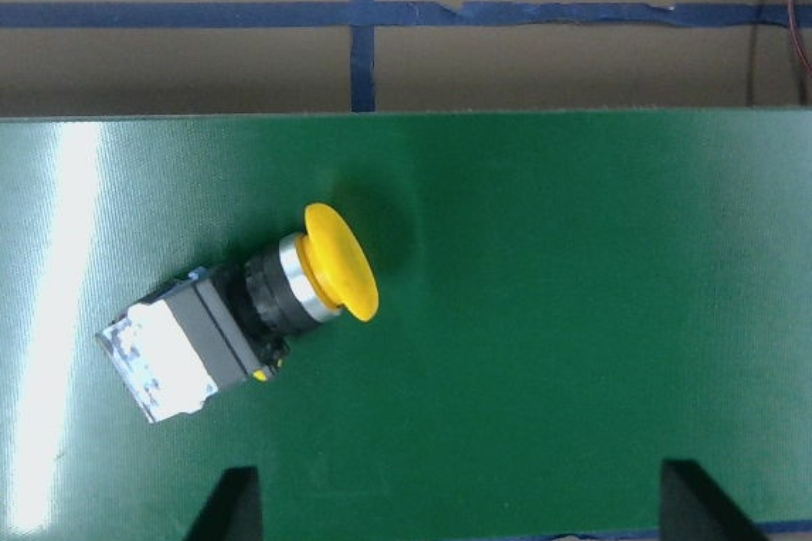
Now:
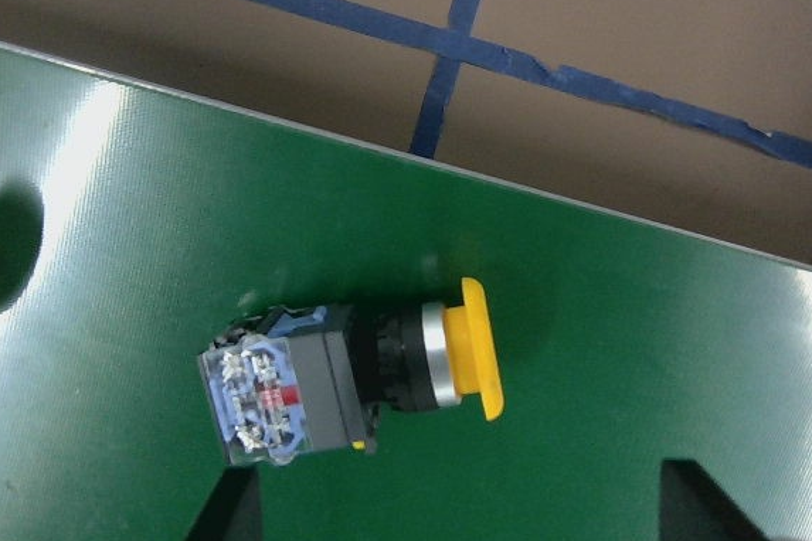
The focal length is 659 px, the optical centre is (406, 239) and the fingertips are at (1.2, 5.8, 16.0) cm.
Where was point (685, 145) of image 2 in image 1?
[597, 40]
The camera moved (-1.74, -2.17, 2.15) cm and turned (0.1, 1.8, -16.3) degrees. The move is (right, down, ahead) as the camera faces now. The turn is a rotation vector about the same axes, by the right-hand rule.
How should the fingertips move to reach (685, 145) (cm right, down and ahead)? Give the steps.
In image 1: (597, 40)
Lens distortion: small
Without the rotation = (597, 40) rotated by (-0.1, -1.8, 16.3) degrees = (622, 101)
Shift in x = 622 − 685 = -63 px
Pixels from centre = 622 − 406 = 216 px
Depth = (focal length × move right − pixels from centre × move ahead) ÷ shift = (659 × (-1.74) − 216 × 2.15) ÷ (-63) = (-1146.66 − 464.4) ÷ (-63) = -1611.06 ÷ (-63) = 25.6 cm
Right of the camera = (x − centre x) × depth ÷ focal length = (685 − 406) × 25.6 ÷ 659 = 10.8 cm
Down from the camera = (y − centre y) × depth ÷ focal length = (145 − 239) × 25.6 ÷ 659 = -3.7 cm
Offset = (right, down, depth) − fingertips = (10.8, -3.7, 25.6) − (1.2, 5.8, 16.0) = (9.6, -9.5, 9.6) cm
Is that point where the fingertips would close? no
